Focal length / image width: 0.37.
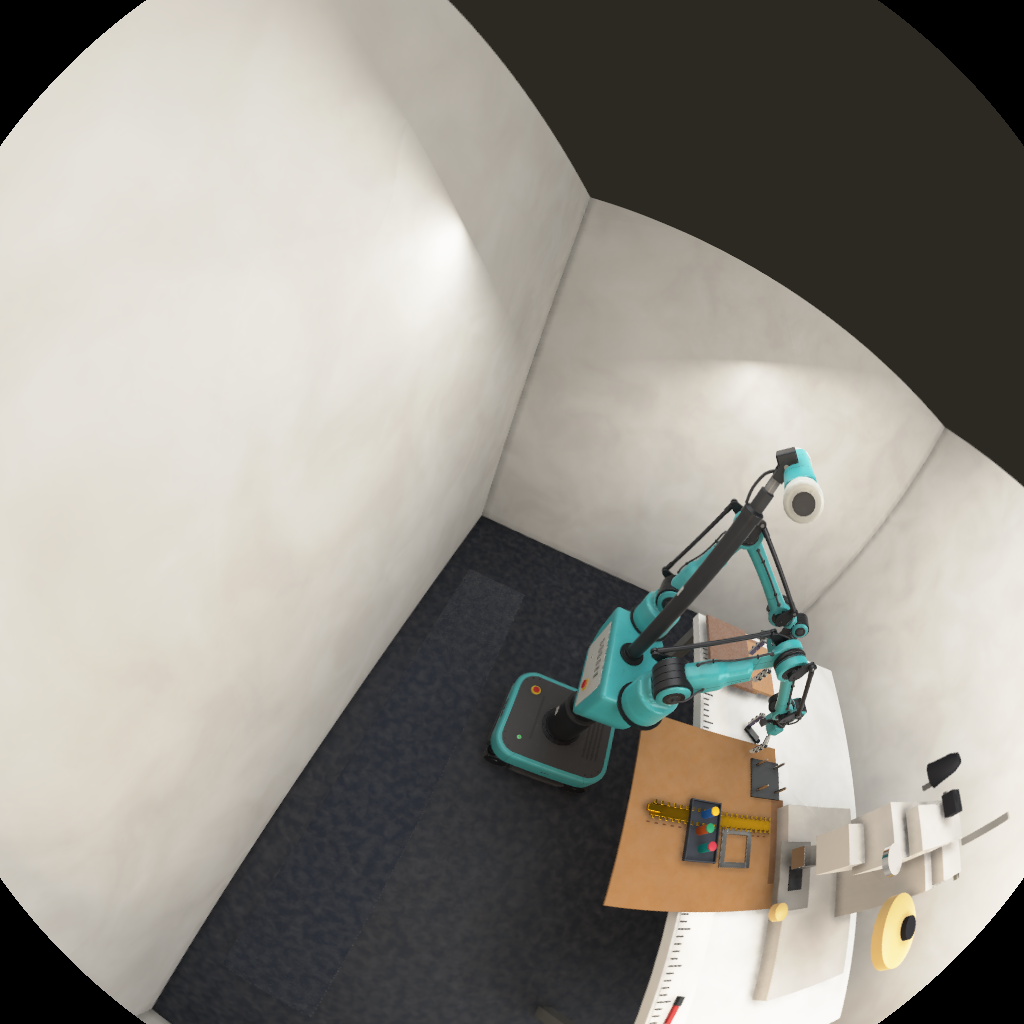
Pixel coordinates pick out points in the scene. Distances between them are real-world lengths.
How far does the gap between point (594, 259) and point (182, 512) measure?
7.130 feet

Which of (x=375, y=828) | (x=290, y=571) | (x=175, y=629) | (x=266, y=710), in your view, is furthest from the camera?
(x=375, y=828)

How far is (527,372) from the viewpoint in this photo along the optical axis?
2.23 metres

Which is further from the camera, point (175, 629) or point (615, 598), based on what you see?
point (615, 598)

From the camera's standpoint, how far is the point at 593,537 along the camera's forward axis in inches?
107.63

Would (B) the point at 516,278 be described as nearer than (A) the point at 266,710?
No

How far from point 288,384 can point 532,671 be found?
1.92 m

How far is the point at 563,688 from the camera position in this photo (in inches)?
67.73

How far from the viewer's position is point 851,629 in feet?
5.94

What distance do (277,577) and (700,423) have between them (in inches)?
88.04

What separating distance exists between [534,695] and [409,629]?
2.595ft

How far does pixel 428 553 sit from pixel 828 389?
2.53m

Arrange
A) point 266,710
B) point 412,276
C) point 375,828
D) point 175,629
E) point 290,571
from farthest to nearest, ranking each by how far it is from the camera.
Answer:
point 375,828, point 266,710, point 290,571, point 412,276, point 175,629

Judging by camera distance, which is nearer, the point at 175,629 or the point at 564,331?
the point at 175,629

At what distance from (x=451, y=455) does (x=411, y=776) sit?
4.765 feet

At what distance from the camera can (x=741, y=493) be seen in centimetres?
217.9

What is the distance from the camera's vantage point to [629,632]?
1232 millimetres

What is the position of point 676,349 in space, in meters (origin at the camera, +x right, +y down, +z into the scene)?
(0.937, -0.926, 1.888)

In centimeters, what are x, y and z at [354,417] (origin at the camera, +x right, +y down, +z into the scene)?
(-34.8, -20.9, 77.2)

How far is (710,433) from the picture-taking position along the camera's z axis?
2.07 m

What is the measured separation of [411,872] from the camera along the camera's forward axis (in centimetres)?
102.1

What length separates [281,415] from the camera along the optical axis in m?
0.55

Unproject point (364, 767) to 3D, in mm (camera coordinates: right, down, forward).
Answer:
(-658, 1139, 1337)
